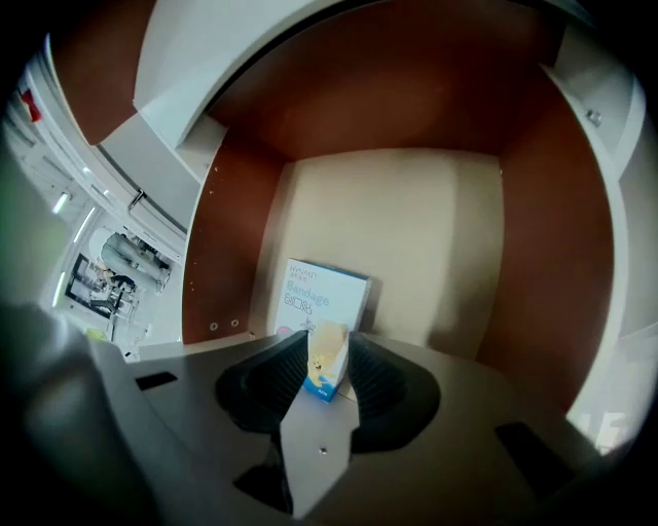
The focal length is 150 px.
(1) Taking depth into account, what's the distance between pixel (321, 384) and pixel (432, 343), in meters?
Solution: 0.113 meters
(2) Taking depth into account, what's the distance between the larger bandage box at (324, 296) and the open drawer at (432, 248), in meters?
Solution: 0.103 meters
(3) Taking depth into account, what's the distance between pixel (306, 396) and pixel (248, 162), in meters?
Solution: 0.285 meters
